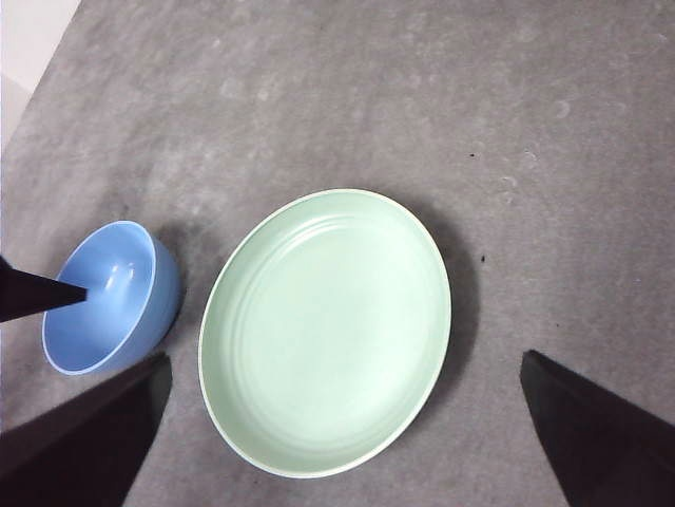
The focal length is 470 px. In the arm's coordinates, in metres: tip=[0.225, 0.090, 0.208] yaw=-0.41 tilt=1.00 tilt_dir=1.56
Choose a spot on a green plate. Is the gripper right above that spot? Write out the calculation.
Green plate: pixel (327, 321)
Going straight down, the gripper lands at: (519, 450)
Error right in the picture: about -0.119 m
Error up in the picture: about 0.092 m
Picture right, in the arm's axes = (cos(yaw), sin(yaw)) = (cos(-0.41), sin(-0.41)) = (0.917, -0.399)
Picture up, in the arm's axes = (-sin(yaw), cos(yaw)) = (0.399, 0.917)
Move = error right * picture right + error up * picture up = -0.119 * (0.917, -0.399) + 0.092 * (0.399, 0.917) = (-0.072, 0.132) m
New position = tip + move = (0.225, 0.090) + (-0.072, 0.132) = (0.153, 0.222) m
Distance to move = sqrt((-0.072)^2 + 0.132^2) = 0.150 m
Lined up (within 0.02 m)? 0.150 >= 0.02, so no
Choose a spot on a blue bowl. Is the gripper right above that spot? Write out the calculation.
Blue bowl: pixel (128, 271)
Going straight down, the gripper lands at: (519, 450)
Error right in the picture: about -0.329 m
Error up in the picture: about 0.172 m
Picture right, in the arm's axes = (cos(yaw), sin(yaw)) = (cos(-0.41), sin(-0.41)) = (0.917, -0.399)
Picture up, in the arm's axes = (-sin(yaw), cos(yaw)) = (0.399, 0.917)
Move = error right * picture right + error up * picture up = -0.329 * (0.917, -0.399) + 0.172 * (0.399, 0.917) = (-0.233, 0.289) m
New position = tip + move = (0.225, 0.090) + (-0.233, 0.289) = (-0.008, 0.379) m
Distance to move = sqrt((-0.233)^2 + 0.289^2) = 0.371 m
Lined up (within 0.02 m)? 0.371 >= 0.02, so no
